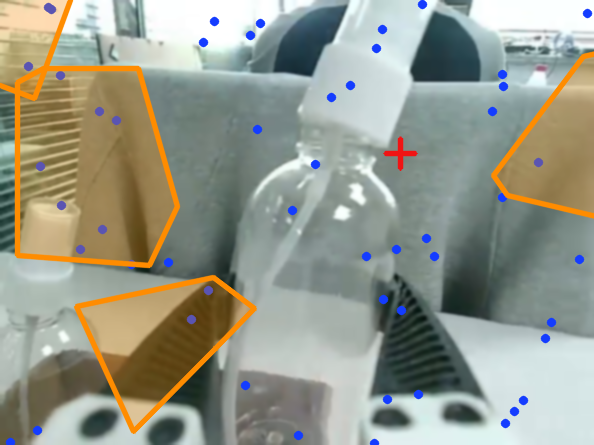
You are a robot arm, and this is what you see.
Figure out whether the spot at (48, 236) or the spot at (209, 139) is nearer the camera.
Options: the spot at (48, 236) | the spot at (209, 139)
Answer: the spot at (48, 236)
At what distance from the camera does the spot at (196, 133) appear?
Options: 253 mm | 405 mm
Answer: 405 mm
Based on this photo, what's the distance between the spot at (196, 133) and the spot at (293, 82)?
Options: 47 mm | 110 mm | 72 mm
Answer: 110 mm
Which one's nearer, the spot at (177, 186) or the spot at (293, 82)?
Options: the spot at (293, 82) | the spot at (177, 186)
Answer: the spot at (293, 82)
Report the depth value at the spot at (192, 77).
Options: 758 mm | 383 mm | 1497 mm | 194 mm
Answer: 383 mm
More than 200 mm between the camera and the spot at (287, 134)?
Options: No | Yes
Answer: Yes
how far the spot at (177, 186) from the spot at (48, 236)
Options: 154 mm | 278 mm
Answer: 278 mm
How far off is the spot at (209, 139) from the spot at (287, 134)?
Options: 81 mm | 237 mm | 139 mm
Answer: 81 mm
